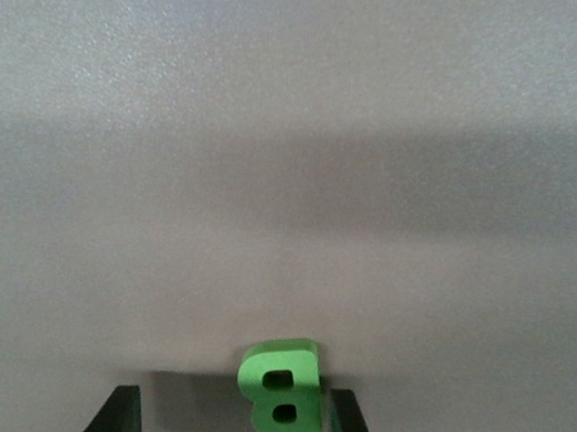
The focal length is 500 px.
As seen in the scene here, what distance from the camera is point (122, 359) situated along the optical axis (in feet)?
0.52

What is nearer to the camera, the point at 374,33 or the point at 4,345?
the point at 374,33

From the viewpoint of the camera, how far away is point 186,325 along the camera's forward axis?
155 mm

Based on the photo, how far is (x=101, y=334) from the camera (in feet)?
0.51

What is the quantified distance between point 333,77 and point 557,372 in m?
0.11

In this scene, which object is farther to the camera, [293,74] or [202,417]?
[202,417]

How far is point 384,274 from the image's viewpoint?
150 mm

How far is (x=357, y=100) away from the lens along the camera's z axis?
14.0 cm

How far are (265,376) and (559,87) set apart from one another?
0.386ft

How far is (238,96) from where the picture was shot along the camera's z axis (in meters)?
0.14

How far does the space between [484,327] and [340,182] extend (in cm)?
6.3

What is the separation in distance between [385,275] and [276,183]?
0.140 ft

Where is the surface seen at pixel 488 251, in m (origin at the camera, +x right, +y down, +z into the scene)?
(0.058, 0.010, 0.148)

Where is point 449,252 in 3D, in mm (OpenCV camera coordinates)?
(47, 11, 148)

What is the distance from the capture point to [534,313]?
0.495 ft

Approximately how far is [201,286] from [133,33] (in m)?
0.08

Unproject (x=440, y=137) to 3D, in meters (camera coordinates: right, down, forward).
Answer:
(0.042, -0.022, 0.142)

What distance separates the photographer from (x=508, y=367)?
155 mm

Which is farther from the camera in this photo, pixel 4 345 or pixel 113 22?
pixel 4 345

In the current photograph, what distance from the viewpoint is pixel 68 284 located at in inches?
6.05
